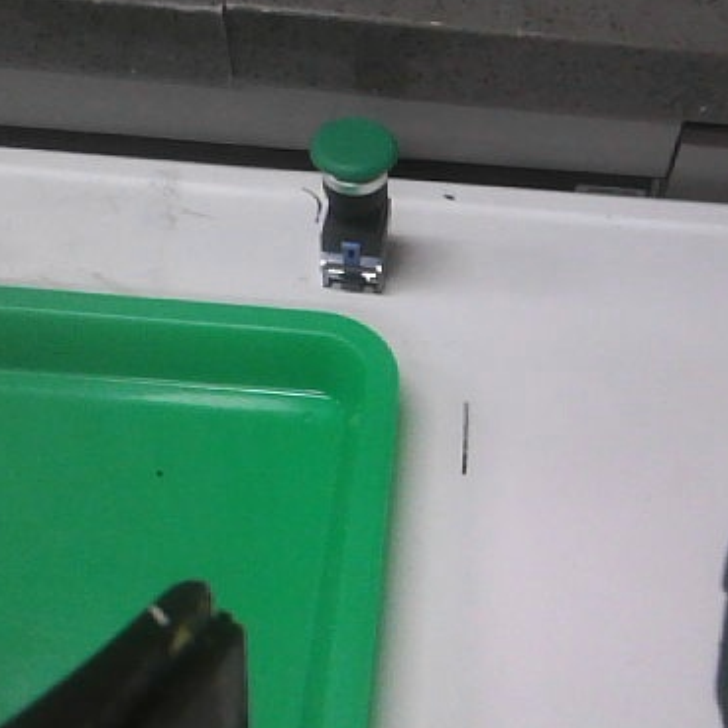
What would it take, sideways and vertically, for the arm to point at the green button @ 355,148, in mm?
left 49 mm / up 18 mm
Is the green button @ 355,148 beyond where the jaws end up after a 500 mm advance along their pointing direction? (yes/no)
no
